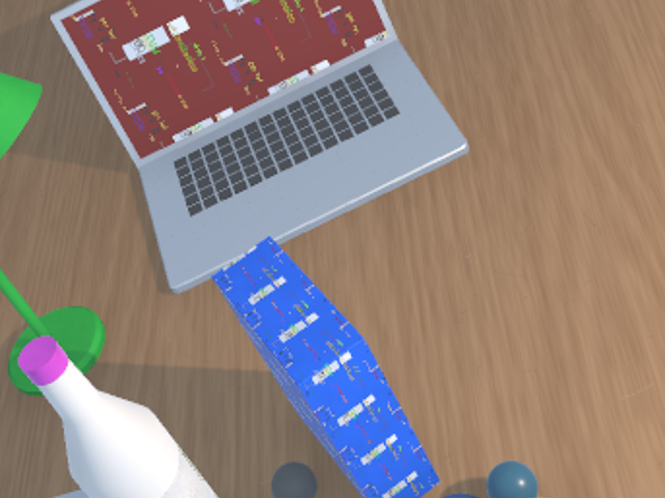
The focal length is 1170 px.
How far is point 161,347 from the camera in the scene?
3.958 ft

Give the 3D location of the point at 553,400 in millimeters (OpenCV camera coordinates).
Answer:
(185, 126, 1000)

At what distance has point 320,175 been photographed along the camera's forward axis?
1.285 meters

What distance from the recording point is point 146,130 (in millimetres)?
1395

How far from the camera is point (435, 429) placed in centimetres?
102.1

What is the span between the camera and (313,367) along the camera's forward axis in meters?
0.850

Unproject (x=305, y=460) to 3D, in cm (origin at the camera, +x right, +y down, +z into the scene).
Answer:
(-2.4, 18.7, 104.6)

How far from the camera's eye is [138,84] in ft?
4.481

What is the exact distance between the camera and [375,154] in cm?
127.7

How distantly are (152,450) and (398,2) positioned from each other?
2.633ft

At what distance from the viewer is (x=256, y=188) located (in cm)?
130.8

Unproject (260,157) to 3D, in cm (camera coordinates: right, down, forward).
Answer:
(-8.3, -10.5, 134.2)

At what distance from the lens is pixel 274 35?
137.2cm
